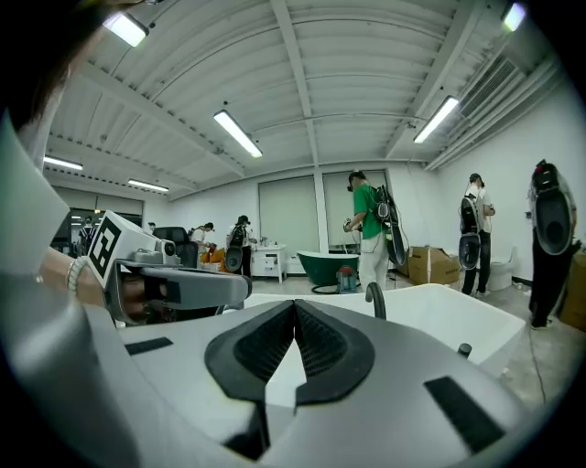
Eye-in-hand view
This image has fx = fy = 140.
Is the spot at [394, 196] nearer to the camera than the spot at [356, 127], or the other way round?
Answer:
the spot at [356, 127]
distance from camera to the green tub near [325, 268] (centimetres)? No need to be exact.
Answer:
259 cm
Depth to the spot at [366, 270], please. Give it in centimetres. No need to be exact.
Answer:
136 cm
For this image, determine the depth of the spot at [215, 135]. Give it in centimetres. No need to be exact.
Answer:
205 cm
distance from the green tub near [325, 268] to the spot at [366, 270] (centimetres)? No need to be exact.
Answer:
127 cm
